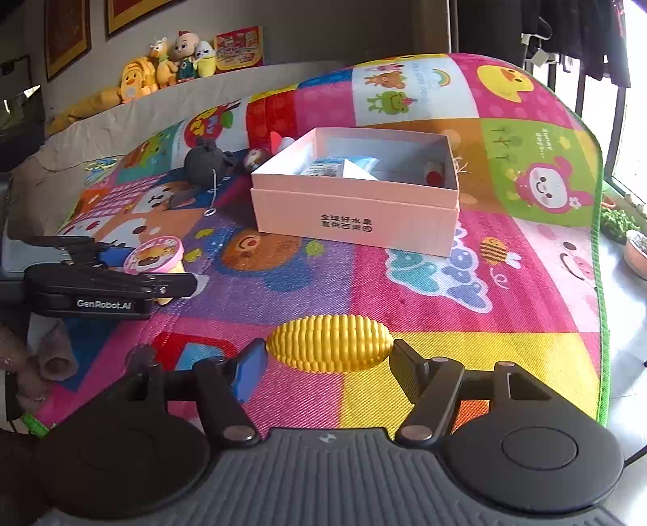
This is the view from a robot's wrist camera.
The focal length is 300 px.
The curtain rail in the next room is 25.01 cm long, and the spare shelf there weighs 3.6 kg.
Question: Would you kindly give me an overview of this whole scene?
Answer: A colourful cover with cartoon animals is spread out indoors, with a pink box, a yellow corn-like toy and a few other toys on it. Black gripper parts reach in from the bottom and the left. Behind, some figures are lined up along a pale ledge, and a potted plant is visible on the right.

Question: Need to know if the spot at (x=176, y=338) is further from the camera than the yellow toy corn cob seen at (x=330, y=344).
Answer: Yes

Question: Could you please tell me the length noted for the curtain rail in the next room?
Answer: 25.01 cm

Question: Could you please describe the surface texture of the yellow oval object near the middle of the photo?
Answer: Rows of small raised bumps

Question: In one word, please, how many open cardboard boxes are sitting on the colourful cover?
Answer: One

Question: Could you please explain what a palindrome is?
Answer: A palindrome is a word or phrase that reads the same forwards and backwards, such as "level".

